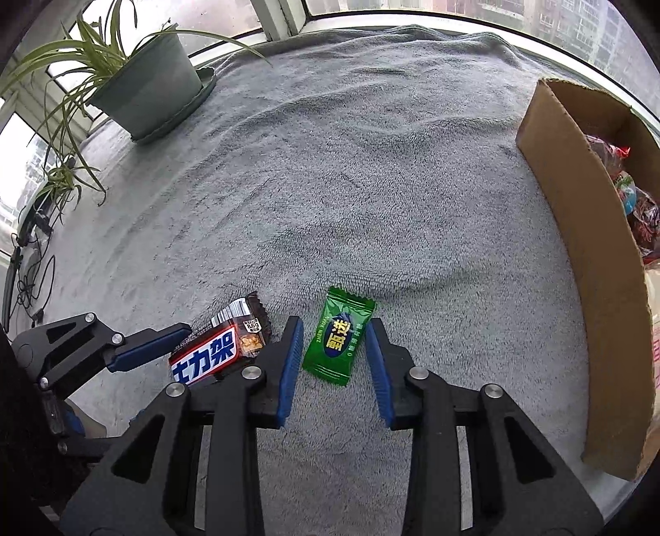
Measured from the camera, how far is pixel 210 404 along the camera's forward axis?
6.5cm

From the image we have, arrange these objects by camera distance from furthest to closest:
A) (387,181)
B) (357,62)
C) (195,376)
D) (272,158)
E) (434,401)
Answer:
1. (357,62)
2. (272,158)
3. (387,181)
4. (195,376)
5. (434,401)

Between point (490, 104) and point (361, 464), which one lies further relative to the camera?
point (490, 104)

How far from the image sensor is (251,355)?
0.385 ft

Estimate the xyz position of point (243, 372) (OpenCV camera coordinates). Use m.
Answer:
(-0.030, 0.038, 0.076)

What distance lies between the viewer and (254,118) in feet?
0.640

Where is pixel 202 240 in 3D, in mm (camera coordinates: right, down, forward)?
(-92, -15, 166)

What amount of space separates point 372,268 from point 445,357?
0.202 ft

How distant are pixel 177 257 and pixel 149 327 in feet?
0.194

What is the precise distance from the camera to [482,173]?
0.140 meters

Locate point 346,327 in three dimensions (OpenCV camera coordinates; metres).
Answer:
(0.008, 0.032, 0.120)

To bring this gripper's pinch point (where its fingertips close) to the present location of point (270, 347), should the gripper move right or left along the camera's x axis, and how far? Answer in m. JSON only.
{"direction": "left", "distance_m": 0.025}

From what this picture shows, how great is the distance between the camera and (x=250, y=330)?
12.5 centimetres

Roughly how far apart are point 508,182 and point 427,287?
0.312 feet

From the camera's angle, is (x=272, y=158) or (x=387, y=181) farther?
(x=272, y=158)

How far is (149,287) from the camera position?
0.165m

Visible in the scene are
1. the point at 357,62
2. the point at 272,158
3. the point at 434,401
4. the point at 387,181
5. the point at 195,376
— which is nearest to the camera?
the point at 434,401

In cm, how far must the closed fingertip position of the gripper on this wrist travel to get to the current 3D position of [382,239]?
5.7

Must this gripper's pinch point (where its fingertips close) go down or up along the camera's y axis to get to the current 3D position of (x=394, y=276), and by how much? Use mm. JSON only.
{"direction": "up", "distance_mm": 29}

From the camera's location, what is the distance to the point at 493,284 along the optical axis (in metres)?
0.118

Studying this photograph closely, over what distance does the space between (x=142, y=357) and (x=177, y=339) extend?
0.026 metres

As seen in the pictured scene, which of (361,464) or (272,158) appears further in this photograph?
(272,158)

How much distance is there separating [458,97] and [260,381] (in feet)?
0.793

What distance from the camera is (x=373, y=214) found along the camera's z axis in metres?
0.144

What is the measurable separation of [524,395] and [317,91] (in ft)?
0.917

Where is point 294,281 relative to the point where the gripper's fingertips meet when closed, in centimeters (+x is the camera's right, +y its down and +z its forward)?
(-2.2, -2.5, 1.2)

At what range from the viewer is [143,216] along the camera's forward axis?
195mm
